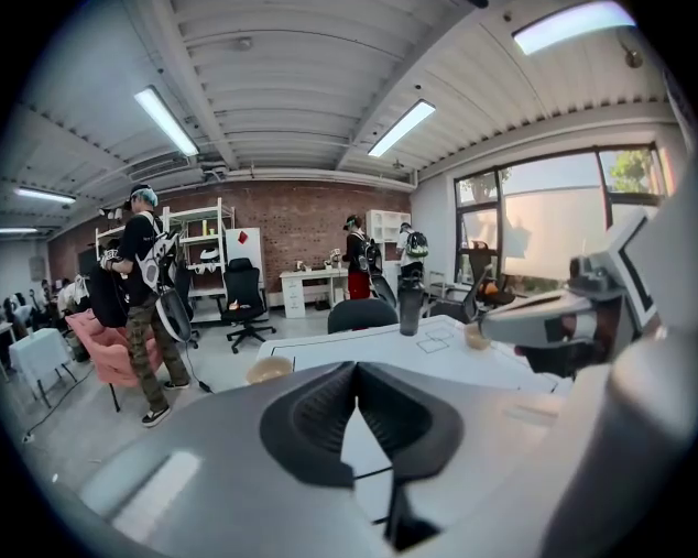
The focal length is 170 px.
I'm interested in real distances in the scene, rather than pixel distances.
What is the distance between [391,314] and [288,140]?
2684 millimetres

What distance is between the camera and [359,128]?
67.61 inches

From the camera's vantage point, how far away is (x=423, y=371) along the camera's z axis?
0.386 m

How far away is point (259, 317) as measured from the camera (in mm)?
2505

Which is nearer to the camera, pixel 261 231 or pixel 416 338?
pixel 416 338

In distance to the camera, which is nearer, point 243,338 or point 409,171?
point 243,338

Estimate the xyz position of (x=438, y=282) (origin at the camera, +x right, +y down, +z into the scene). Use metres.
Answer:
(1.740, 0.066, 2.972)

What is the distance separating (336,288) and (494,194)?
3.338m

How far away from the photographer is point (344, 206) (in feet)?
10.490

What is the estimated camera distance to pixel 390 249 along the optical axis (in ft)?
11.405

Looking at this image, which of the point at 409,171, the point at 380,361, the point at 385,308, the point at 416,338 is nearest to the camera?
the point at 380,361

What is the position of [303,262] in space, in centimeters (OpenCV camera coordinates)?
(-87.8, -31.8, 311.0)

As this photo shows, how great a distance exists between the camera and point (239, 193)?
8.191ft

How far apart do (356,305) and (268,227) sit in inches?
102.15

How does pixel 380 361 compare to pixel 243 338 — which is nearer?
pixel 380 361

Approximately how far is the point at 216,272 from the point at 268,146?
228.4 cm

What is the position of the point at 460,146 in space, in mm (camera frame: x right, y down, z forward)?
(1873, -2232, 2002)

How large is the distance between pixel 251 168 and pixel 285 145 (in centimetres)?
66.9

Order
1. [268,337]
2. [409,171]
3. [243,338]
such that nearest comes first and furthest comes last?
[243,338]
[268,337]
[409,171]

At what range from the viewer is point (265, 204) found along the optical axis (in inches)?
106.48

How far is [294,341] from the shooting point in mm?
566

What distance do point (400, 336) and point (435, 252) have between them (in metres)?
3.154

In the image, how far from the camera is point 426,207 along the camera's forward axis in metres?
3.231
